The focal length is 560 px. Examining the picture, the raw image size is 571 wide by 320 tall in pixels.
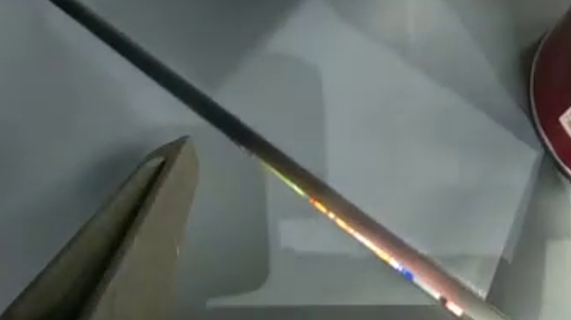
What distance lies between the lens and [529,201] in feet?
0.48

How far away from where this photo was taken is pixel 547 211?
0.472ft

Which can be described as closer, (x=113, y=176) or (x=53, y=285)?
(x=53, y=285)

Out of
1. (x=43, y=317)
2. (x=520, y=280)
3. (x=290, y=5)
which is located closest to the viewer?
(x=43, y=317)

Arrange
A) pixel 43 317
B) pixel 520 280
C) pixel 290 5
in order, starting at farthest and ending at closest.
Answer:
pixel 290 5
pixel 520 280
pixel 43 317

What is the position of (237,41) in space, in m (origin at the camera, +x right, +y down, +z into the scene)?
(-0.013, -0.034, 0.169)

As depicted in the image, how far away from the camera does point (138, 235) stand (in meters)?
0.10

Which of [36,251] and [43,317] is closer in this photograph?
[43,317]

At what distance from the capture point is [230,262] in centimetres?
14.8

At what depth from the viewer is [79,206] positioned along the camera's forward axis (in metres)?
0.16

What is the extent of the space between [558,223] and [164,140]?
0.359 ft

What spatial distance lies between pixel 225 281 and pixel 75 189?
0.155 feet

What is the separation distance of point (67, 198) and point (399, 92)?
0.09 meters

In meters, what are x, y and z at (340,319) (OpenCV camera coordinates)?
(0.014, 0.041, 0.141)

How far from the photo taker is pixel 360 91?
0.16 m

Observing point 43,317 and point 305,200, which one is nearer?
point 43,317

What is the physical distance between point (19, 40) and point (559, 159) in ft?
0.51

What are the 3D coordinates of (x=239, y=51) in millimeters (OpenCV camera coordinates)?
(-12, -31, 168)

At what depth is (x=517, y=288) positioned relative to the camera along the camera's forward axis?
0.14m

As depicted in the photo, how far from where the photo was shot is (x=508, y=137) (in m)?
0.15

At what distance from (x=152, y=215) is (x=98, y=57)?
0.266 feet

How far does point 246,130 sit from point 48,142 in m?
0.05

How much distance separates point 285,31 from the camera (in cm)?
16.9
